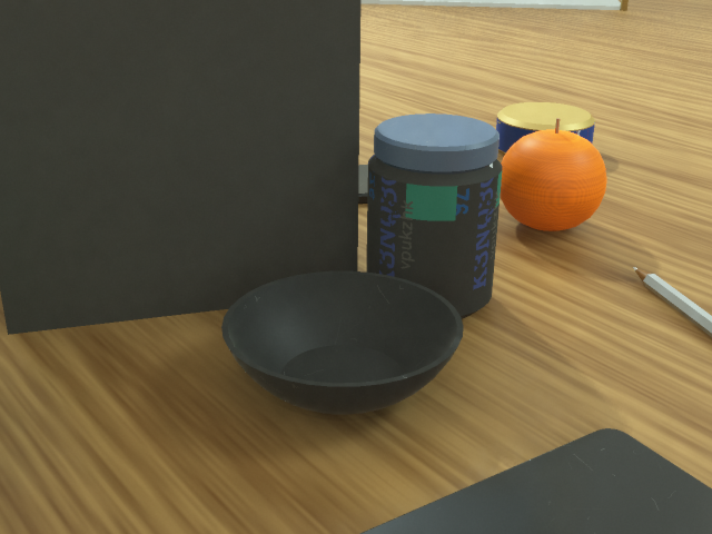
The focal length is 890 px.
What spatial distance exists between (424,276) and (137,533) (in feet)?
0.692

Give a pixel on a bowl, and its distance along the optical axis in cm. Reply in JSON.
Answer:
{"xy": [342, 339], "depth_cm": 47.3}

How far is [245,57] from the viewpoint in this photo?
1.509 ft

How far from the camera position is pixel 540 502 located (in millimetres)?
352

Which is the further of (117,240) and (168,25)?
(117,240)

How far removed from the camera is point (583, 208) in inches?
23.58

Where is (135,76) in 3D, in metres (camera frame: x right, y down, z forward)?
(-0.112, -0.097, 0.449)

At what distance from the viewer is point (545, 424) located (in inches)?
16.34

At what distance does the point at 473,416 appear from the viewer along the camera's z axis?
16.54 inches

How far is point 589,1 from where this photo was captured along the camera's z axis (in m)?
1.590

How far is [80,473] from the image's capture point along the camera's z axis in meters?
0.378

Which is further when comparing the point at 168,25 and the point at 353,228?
the point at 353,228

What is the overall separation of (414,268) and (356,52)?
120 millimetres

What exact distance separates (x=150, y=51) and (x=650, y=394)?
30.2 centimetres

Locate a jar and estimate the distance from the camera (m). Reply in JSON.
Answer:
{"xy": [435, 205], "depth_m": 0.468}

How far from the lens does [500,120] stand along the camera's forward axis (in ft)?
2.562

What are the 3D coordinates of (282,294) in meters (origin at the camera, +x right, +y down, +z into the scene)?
(-0.039, 0.014, 0.471)

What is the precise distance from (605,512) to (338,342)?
0.174 metres
